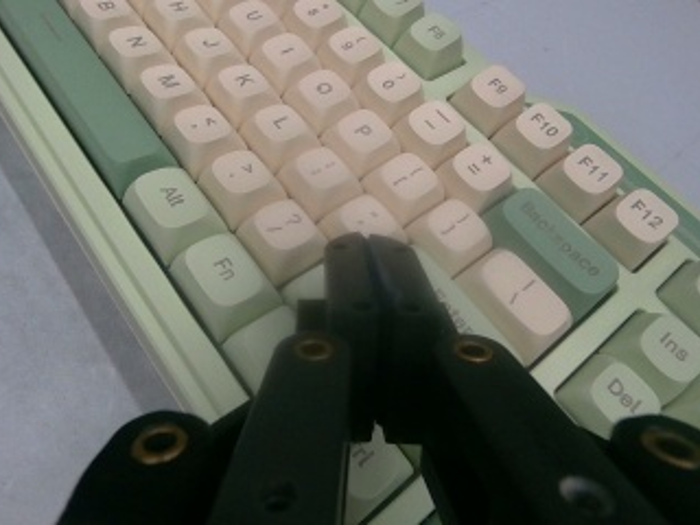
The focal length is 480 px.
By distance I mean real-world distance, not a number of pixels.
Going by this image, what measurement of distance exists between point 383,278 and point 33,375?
0.090 metres

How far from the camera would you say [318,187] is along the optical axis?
0.123 m

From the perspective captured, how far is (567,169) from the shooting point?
138mm

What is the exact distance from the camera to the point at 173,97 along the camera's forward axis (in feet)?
0.418

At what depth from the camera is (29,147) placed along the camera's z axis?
123 mm

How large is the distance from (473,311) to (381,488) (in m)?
0.049

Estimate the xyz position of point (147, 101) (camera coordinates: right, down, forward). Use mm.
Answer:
(-56, -44, 128)

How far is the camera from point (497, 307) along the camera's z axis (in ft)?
0.385

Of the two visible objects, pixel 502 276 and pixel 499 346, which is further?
pixel 502 276

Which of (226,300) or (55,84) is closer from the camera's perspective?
(226,300)

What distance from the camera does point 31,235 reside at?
12.9cm

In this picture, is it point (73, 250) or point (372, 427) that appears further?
point (73, 250)

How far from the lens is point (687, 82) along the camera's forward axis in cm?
25.5

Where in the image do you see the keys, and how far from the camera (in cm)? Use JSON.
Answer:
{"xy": [300, 132], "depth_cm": 13.1}

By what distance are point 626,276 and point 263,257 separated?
99 mm

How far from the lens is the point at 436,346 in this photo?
74mm

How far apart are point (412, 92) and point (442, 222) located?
44mm

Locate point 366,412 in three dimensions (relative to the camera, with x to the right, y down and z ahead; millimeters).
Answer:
(3, 25, 78)
